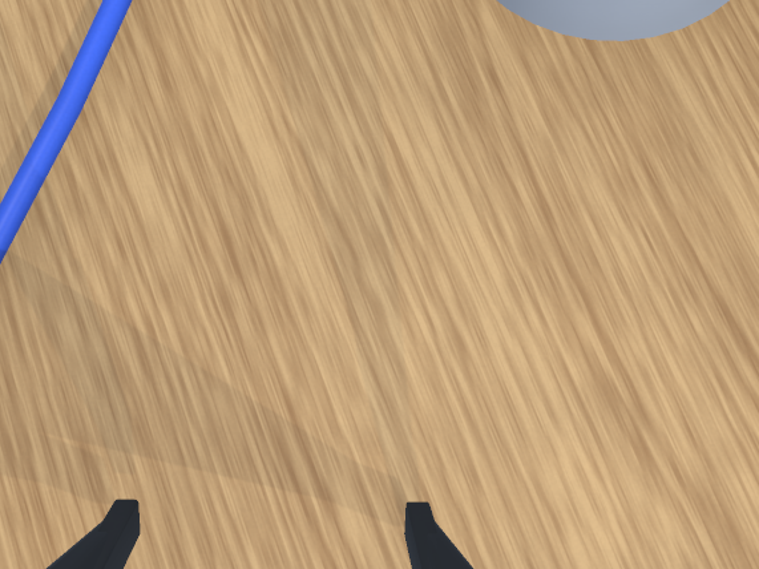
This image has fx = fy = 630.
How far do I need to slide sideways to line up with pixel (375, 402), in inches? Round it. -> right 1 inch
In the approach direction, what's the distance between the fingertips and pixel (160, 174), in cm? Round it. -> around 4 centimeters
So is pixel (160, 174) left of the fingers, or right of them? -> left
